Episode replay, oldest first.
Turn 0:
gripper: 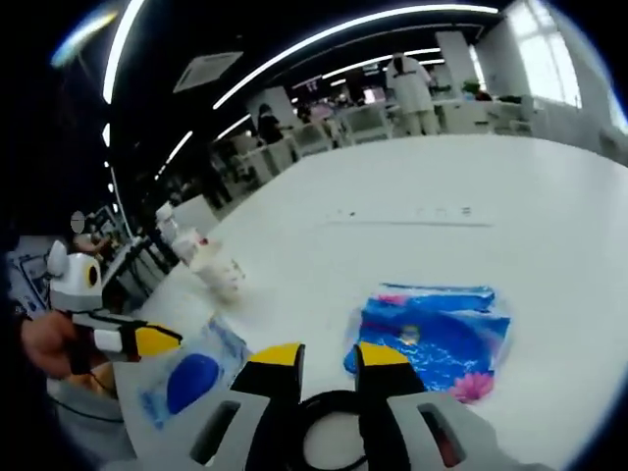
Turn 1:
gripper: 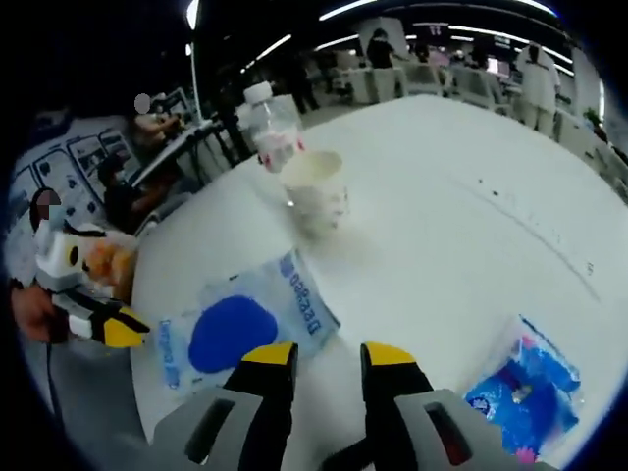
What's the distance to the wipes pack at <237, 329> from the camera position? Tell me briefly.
Roughly 7.1 inches from the viewpoint.
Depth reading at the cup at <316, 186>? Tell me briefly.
Close to 6.9 inches.
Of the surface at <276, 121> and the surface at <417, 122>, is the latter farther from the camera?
yes
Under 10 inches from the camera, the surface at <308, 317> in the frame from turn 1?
yes
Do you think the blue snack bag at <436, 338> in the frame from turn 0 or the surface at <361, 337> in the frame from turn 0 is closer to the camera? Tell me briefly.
The closer one is the blue snack bag at <436, 338> in the frame from turn 0.
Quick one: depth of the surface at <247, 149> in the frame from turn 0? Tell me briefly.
Somewhere near 156.9 inches.
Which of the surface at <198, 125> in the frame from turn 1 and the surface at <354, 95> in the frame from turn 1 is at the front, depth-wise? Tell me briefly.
I'd say the surface at <198, 125> in the frame from turn 1.
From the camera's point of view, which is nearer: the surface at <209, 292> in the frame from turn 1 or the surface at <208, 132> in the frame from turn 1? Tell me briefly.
the surface at <209, 292> in the frame from turn 1
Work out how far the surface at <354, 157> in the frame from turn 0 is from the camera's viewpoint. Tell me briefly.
Maybe 26.6 inches.
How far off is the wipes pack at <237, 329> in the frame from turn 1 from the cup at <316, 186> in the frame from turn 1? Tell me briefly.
Around 6.0 inches.
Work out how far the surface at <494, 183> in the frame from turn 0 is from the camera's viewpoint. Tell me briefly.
It's about 11.3 inches away.
